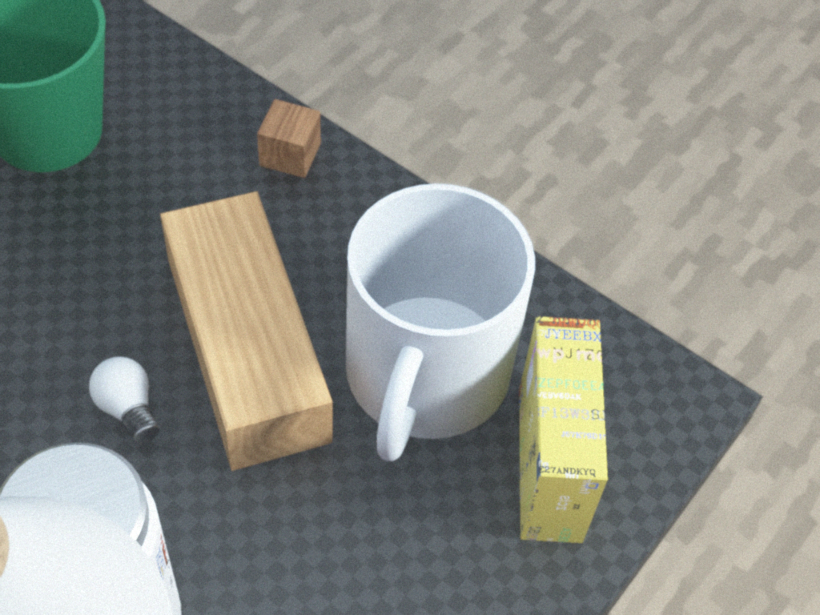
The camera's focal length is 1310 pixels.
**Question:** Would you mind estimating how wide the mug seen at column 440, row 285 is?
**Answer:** 8.0 centimeters.

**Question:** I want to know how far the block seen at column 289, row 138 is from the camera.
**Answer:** 70.1 centimeters.

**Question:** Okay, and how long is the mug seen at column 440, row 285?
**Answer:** 12.2 centimeters.

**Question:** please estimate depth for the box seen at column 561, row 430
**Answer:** 56.3 centimeters.

